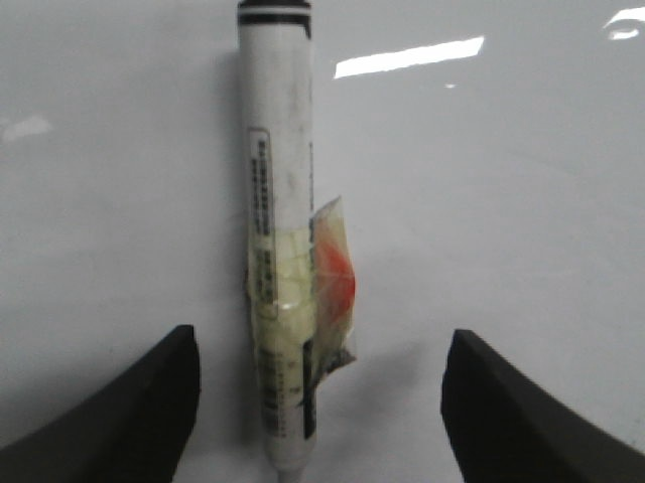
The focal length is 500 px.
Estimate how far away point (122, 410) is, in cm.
7.6
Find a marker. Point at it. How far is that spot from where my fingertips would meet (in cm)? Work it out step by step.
Where the fingertips would meet: pixel (321, 362), depth ≈ 11.6 cm
Marker: pixel (274, 27), depth ≈ 9.7 cm
Forward = object depth - fingertip depth = 9.7 - 11.6 = -1.9 cm
Right of the fingertips ≈ -0.9 cm
Down from the fingertips ≈ -7.1 cm
Distance = sqrt(forward^2 + right^2 + down^2) = sqrt((-1.9)^2 + (-0.9)^2 + (-7.1)^2) = 7.4 cm
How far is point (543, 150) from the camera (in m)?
0.136
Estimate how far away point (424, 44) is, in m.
0.124
